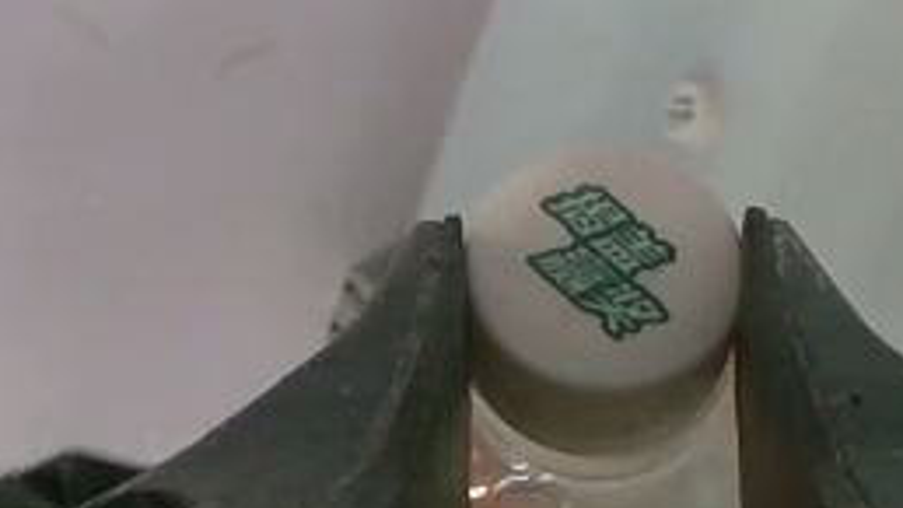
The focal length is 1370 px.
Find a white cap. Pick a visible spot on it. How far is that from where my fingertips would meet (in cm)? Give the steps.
Where the fingertips would meet: pixel (616, 244), depth ≈ 14.9 cm
White cap: pixel (600, 254), depth ≈ 13.6 cm
Ahead = object depth − fingertip depth = 13.6 − 14.9 = -1.3 cm
Right of the fingertips ≈ -0.2 cm
Down from the fingertips ≈ 0.0 cm
Total distance = √(ahead² + right² + down²) = √((-1.3)² + (-0.2)² + 0.0²) = 1.3 cm
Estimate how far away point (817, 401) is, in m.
0.09
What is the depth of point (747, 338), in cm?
11.5
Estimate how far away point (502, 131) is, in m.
0.80
